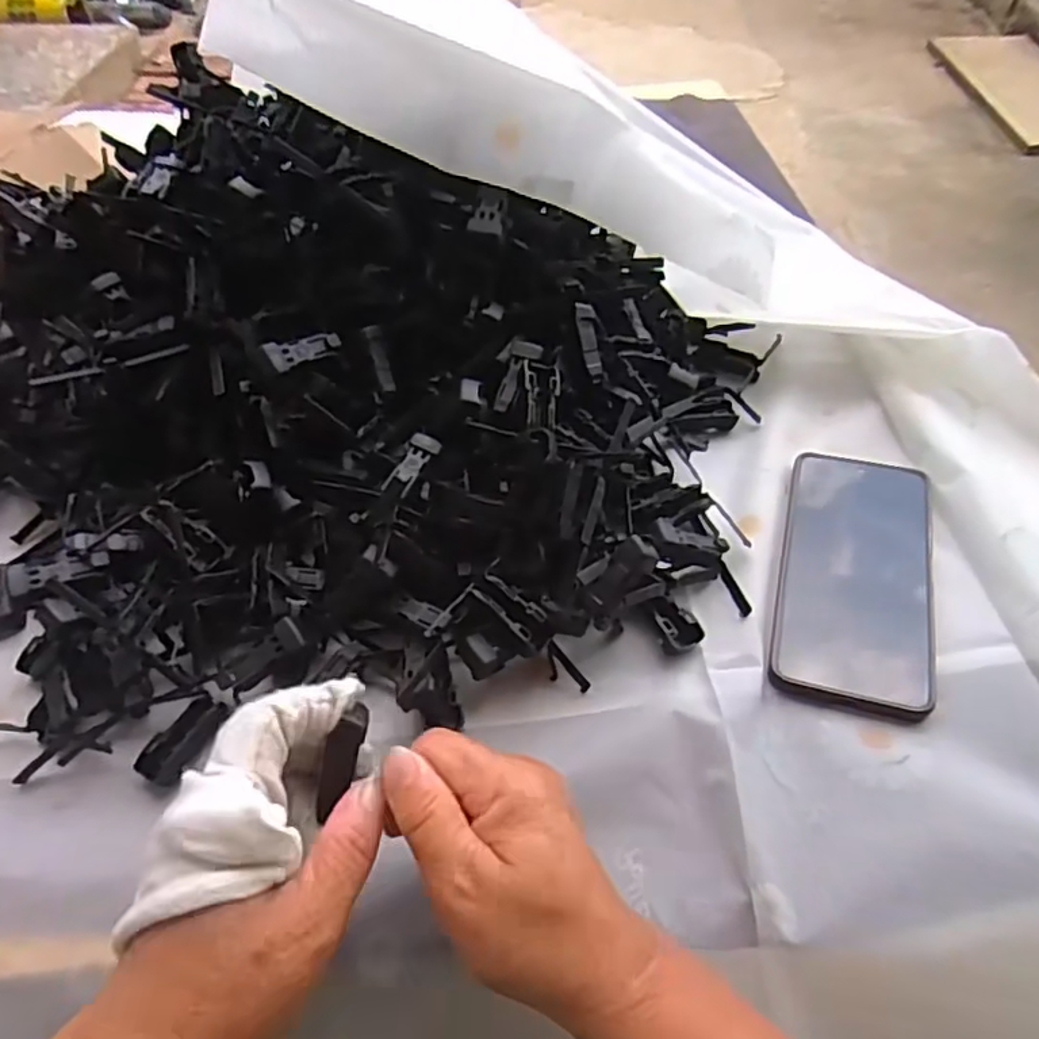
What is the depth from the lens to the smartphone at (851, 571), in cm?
42.5
